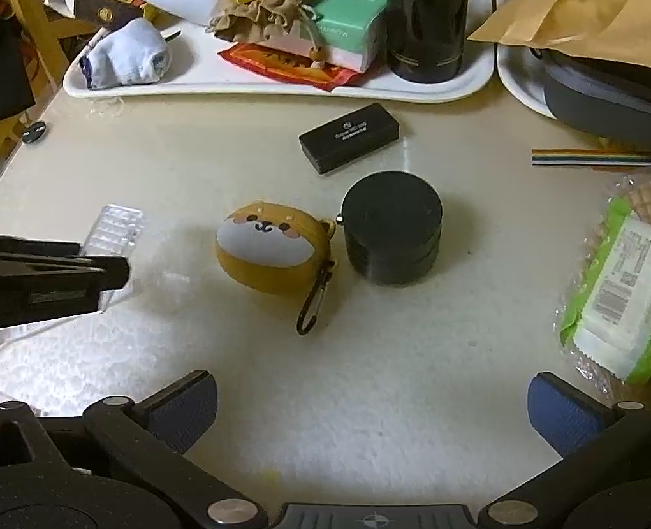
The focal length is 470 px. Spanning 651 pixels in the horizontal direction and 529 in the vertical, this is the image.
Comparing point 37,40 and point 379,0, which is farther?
point 37,40

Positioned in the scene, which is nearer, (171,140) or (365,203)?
(365,203)

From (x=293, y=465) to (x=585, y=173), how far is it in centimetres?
27.9

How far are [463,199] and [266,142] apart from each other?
15.5cm

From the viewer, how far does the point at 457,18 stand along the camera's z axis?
31.7cm

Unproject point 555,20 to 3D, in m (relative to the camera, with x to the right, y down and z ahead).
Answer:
(0.148, -0.163, 0.259)

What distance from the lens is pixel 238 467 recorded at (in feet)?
0.806

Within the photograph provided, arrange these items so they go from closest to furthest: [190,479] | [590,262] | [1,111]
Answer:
[190,479], [590,262], [1,111]

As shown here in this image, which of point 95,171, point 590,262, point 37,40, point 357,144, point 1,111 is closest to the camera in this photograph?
point 590,262

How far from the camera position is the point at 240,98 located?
15.31 inches

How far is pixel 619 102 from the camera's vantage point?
25.3cm

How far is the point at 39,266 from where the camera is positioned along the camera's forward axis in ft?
0.560

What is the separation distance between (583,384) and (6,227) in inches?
18.19

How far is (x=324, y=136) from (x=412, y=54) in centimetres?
10.2

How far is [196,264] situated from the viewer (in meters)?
0.313

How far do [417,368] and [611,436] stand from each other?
0.617 feet

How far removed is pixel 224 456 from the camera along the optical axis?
9.81 inches

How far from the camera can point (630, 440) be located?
0.070 metres

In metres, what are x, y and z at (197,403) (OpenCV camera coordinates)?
(-0.033, 0.035, 0.115)

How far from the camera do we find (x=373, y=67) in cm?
38.1

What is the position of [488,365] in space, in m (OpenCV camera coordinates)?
(0.090, 0.057, 0.253)

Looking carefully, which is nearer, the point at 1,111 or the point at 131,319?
the point at 131,319

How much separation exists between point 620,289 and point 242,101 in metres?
0.320
